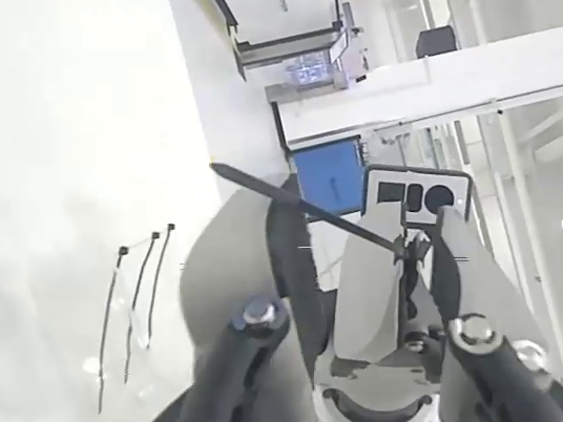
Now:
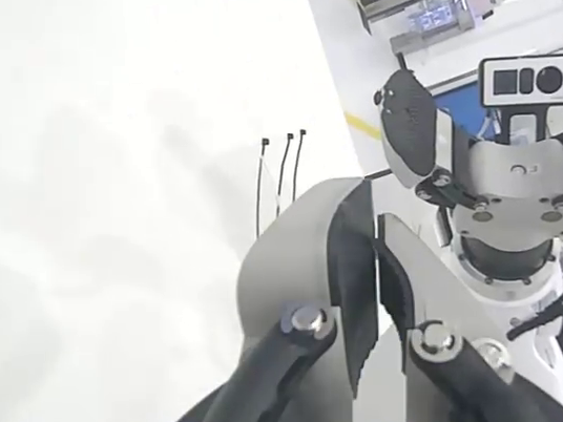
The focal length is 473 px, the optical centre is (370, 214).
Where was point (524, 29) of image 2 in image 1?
[393, 96]
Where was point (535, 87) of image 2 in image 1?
[422, 205]
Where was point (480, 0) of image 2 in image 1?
[354, 64]
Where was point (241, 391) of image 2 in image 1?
on the gripper
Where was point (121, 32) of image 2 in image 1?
out of view
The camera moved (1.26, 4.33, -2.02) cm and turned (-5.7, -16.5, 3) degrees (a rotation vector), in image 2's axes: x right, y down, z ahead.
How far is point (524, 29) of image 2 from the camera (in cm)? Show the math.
Same point in image 1: (393, 96)
Lens distortion: small
Corrected for the turn = (393, 96) rotated by (5.7, 16.5, -3) degrees = (530, 31)
Disparity in x = 530 − 524 = 6 px, too small to triangulate
Depth ≈ 354.7 cm
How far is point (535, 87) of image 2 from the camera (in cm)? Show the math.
Same point in image 1: (422, 205)
Lens distortion: small
Corrected for the turn = (422, 205) rotated by (5.7, 16.5, -3) degrees = (568, 148)
Disparity in y = 148 − 87 = 61 px
Pixels from centre = 148 − 214 = -66 px
Depth = (focal length × move down − pixels from centre × move ahead) ÷ disparity = (473 × 4.33 − (-66) × (-2.02)) ÷ 61 = (2048.09 − 133.32) ÷ 61 = 1914.77 ÷ 61 = 31.4 cm
